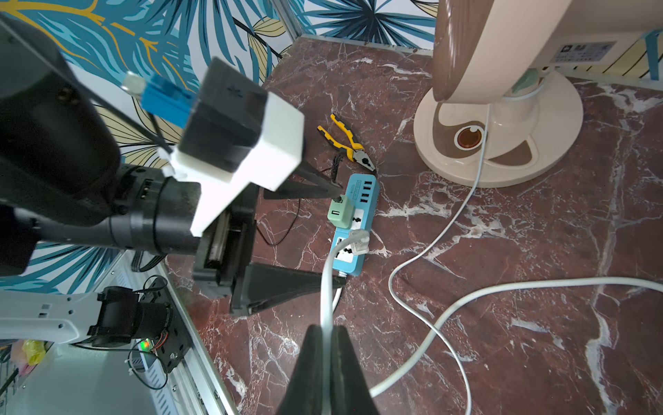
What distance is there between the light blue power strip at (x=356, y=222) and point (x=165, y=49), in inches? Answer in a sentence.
Between the light blue power strip at (x=356, y=222) and point (x=165, y=49), the distance is 23.6 in.
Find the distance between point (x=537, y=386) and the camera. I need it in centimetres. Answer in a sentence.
The distance from the camera to point (x=537, y=386) is 25.7 cm.
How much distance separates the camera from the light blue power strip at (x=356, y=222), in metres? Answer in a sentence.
The light blue power strip at (x=356, y=222) is at a depth of 0.383 m.
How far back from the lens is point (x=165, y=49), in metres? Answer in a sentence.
In this image, the depth of point (x=165, y=49) is roughly 0.556 m.
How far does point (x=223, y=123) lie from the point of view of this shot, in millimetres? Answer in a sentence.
The estimated depth of point (x=223, y=123) from the camera is 86 mm.
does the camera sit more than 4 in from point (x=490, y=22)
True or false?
true
